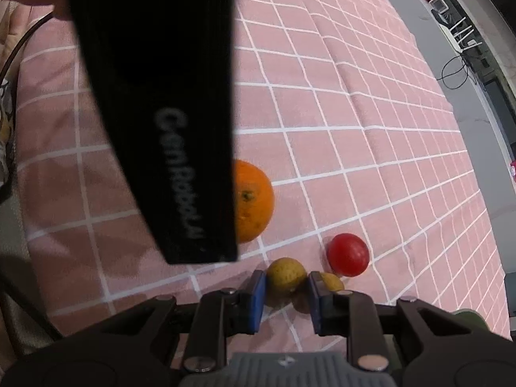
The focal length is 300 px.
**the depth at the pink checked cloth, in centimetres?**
~26.9 cm

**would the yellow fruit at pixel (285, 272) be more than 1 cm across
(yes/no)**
yes

